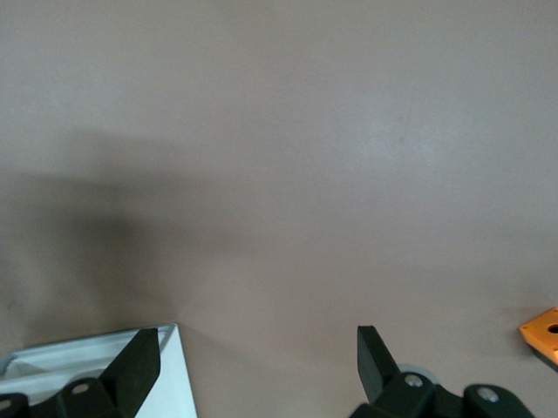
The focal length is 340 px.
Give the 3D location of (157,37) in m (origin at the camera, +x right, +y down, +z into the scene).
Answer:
(-0.180, -0.251, 0.486)

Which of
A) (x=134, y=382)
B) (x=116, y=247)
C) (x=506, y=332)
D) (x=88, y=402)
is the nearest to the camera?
(x=88, y=402)

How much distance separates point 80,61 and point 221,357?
20.40 inches

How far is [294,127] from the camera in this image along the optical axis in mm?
512

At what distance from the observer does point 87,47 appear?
48.7 cm

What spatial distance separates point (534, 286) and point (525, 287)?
15mm

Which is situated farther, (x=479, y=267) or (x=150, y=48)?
(x=479, y=267)

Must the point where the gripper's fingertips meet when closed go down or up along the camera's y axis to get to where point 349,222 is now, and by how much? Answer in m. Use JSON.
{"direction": "up", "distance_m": 0.040}

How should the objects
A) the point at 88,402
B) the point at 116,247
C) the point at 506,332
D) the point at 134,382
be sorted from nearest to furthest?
the point at 88,402, the point at 134,382, the point at 116,247, the point at 506,332

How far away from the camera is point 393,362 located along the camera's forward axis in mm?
121

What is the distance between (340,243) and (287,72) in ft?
0.91

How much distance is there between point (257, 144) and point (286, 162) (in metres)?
0.05

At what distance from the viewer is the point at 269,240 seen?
54.3cm

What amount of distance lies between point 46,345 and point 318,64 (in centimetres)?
64.0

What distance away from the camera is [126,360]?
129 mm

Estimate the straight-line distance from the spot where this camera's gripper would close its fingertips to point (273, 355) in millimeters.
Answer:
458

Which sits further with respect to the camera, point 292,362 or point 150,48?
point 292,362

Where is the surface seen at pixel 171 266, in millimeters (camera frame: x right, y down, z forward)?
(-179, 92, 548)

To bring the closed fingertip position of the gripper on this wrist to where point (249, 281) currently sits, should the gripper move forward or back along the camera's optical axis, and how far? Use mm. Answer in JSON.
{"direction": "forward", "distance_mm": 391}

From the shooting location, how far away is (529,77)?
50.3 cm

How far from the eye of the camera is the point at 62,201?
52.6 centimetres

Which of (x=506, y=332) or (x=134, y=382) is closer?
(x=134, y=382)

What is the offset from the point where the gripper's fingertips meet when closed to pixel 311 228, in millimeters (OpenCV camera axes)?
(59, -31, 377)

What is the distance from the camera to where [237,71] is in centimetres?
49.7

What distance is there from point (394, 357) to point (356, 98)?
0.44 meters

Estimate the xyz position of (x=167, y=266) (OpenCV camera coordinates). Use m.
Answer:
(-0.184, 0.091, 0.548)

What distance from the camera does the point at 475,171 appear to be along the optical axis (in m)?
0.53
